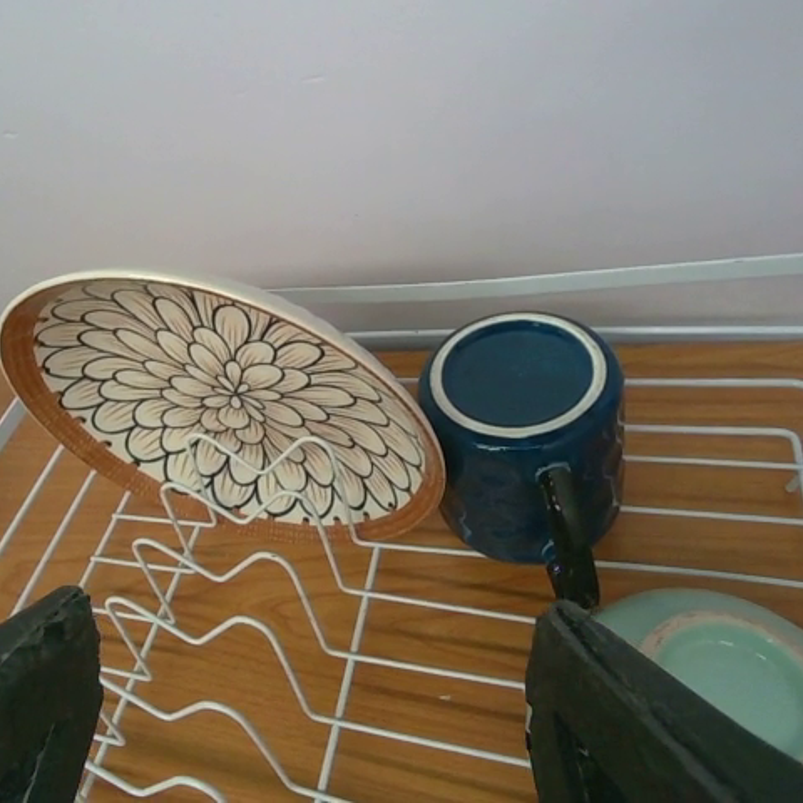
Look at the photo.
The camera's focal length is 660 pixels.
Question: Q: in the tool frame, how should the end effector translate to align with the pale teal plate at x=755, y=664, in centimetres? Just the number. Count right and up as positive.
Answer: [13.5, -9.3]

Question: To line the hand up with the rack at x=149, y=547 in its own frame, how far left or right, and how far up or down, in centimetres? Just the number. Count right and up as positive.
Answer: [-10.5, -19.8]

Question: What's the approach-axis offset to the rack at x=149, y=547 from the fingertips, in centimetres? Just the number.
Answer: 24.6

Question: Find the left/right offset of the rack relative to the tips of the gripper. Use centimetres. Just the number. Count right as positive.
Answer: -10.5

